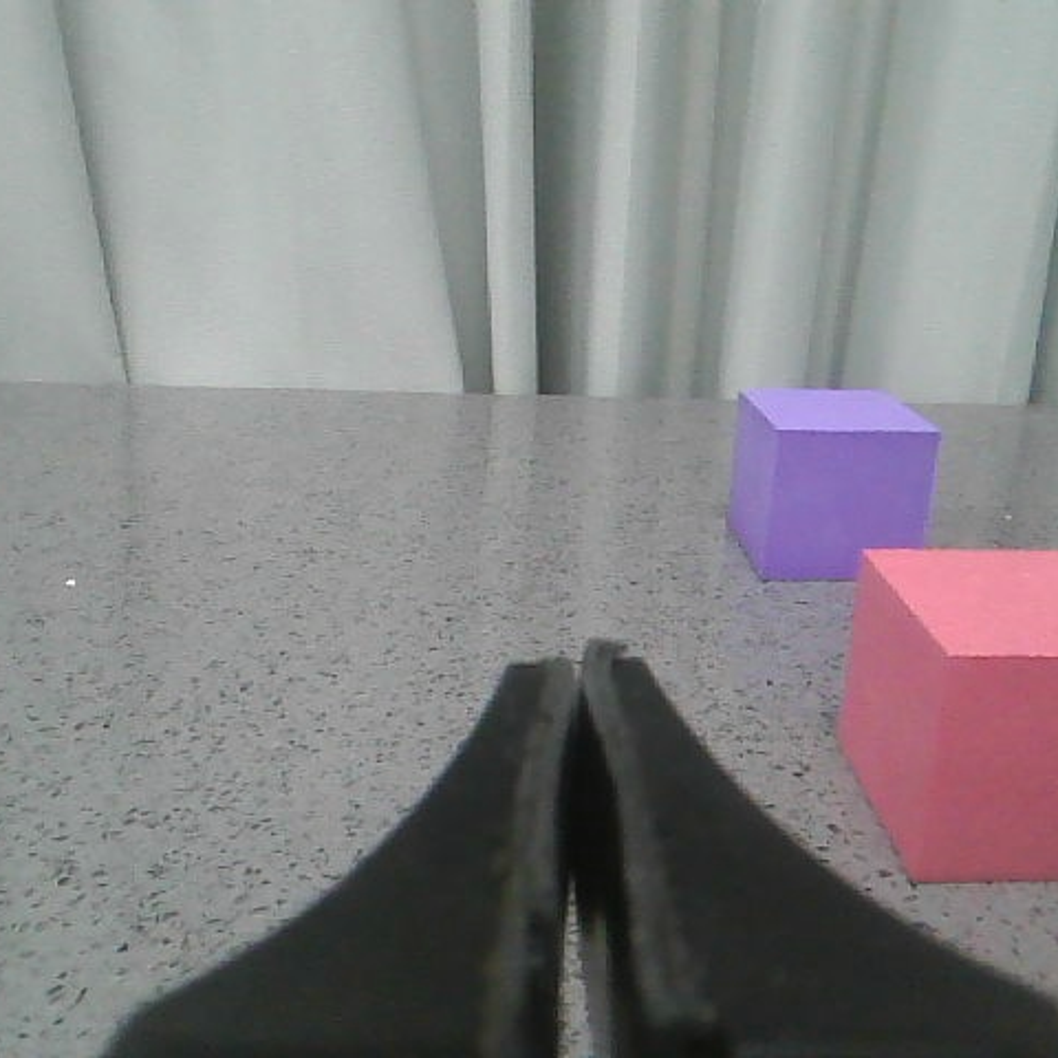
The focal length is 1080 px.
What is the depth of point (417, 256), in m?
0.633
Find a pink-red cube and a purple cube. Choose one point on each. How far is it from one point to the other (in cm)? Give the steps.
Pink-red cube: pixel (1023, 706), depth ≈ 23.7 cm
Purple cube: pixel (832, 463), depth ≈ 39.4 cm
Difference in the image plane ≈ 5.5 cm
Depth difference = 39.4 - 23.7 = 15.7 cm
Straight-line distance = √(difference in the image plane² + depth difference²) = √(5.5² + 15.7²) = 16.6 cm
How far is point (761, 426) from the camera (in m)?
0.413
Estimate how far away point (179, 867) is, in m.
0.247
